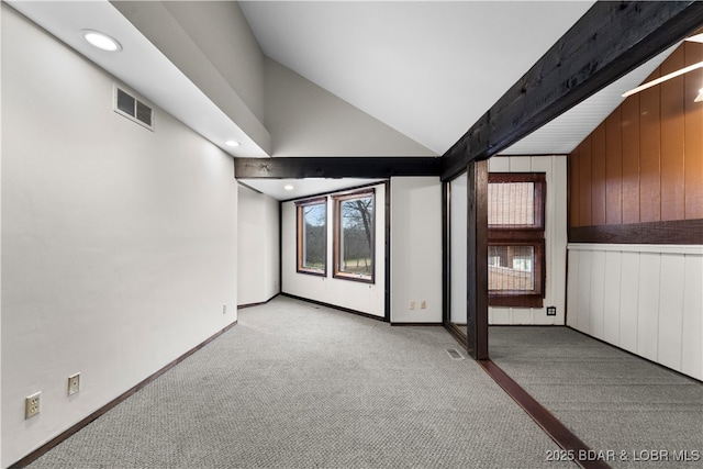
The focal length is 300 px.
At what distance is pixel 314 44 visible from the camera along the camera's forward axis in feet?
10.4

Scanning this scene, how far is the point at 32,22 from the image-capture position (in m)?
1.59

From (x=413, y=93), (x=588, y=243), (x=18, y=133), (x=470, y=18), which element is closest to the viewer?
(x=18, y=133)

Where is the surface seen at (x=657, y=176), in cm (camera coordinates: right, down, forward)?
(290, -55, 288)

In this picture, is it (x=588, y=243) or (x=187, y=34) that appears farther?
(x=588, y=243)

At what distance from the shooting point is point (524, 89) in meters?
2.03

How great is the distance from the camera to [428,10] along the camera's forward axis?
201 centimetres

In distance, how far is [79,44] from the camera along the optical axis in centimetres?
177

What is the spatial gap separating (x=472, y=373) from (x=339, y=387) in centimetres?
117

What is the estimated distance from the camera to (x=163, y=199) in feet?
8.64

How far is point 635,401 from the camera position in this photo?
2209 millimetres

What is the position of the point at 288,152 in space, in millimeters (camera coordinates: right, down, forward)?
(-837, -1092, 4031)

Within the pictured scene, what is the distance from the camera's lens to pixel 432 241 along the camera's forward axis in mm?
4059

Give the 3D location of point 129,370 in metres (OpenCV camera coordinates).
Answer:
(-1.66, 1.02, 2.28)

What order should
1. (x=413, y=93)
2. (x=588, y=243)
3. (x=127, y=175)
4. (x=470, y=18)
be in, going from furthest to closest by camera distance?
(x=588, y=243), (x=413, y=93), (x=127, y=175), (x=470, y=18)

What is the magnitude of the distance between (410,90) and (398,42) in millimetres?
589

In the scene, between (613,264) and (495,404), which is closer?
(495,404)

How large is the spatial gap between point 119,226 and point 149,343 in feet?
3.27

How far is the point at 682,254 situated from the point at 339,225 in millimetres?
3947

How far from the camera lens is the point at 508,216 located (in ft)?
13.4

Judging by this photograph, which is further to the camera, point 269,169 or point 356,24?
point 269,169

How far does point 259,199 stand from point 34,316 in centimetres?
380

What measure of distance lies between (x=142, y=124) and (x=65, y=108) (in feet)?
2.00
